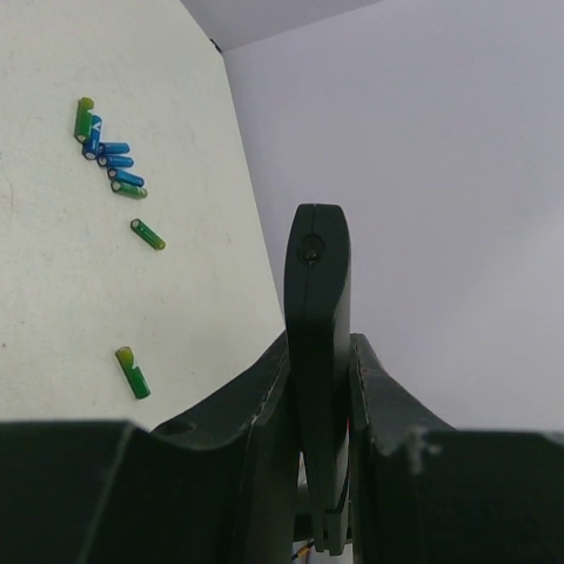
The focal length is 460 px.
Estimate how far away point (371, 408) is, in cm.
8.5
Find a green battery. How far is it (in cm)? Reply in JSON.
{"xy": [133, 373], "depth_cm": 35.7}
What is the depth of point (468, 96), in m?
0.83
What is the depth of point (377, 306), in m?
0.84
